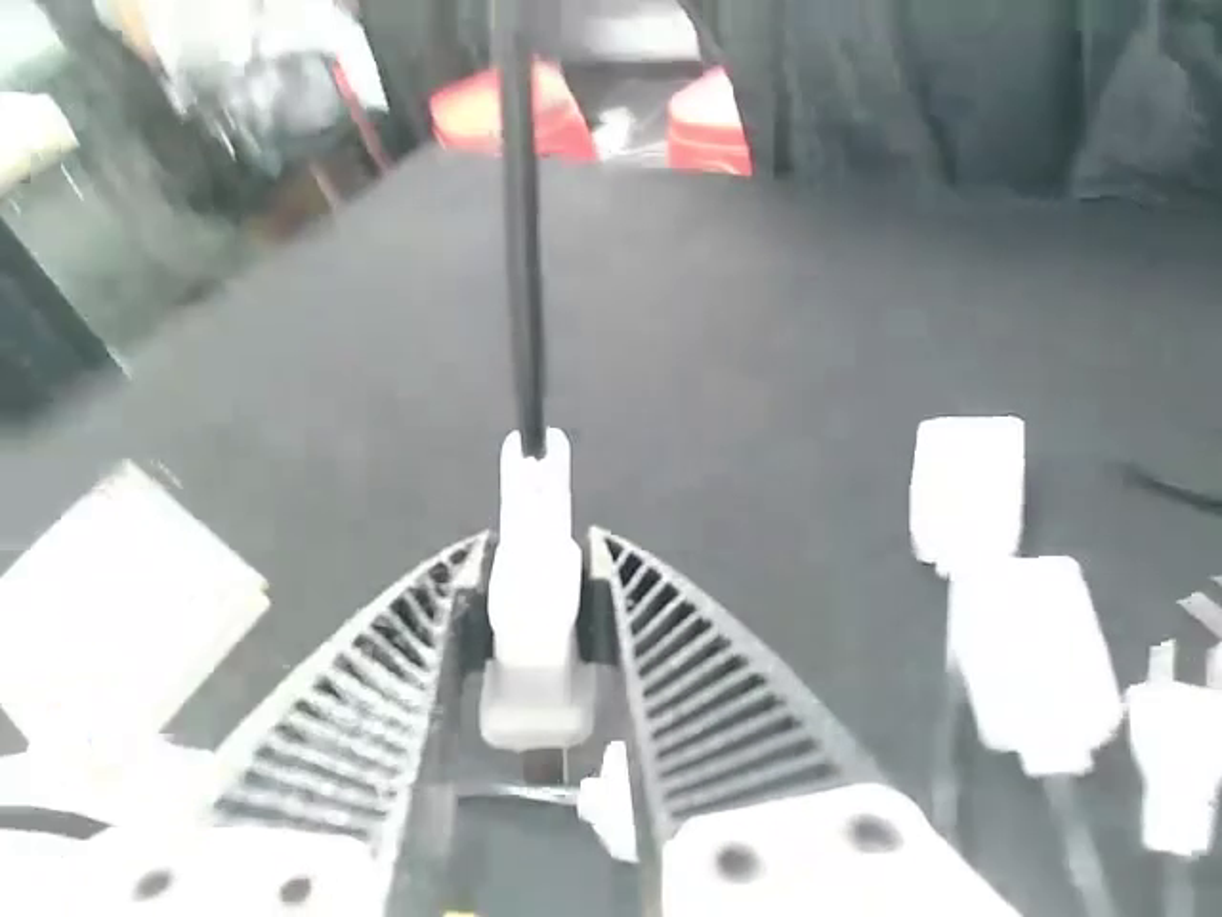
The longest side of the white plug located at column 1024, row 639 is approximately 2 inches.
The camera is separated from the white plug located at column 1024, row 639 by 9 inches.
